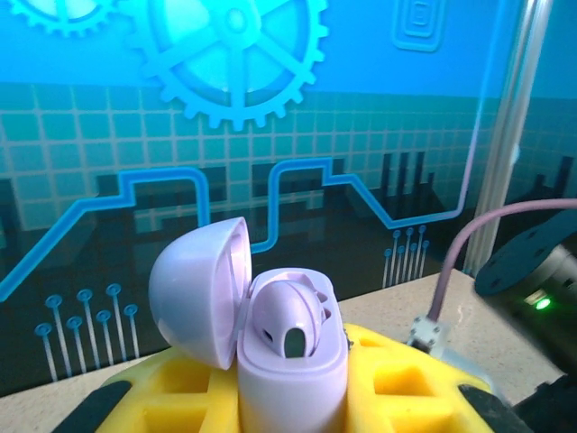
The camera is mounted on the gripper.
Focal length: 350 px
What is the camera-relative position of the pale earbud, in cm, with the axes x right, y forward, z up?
0.0, 6.3, -1.8
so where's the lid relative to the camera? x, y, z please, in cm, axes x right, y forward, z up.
-1.6, 6.3, -1.1
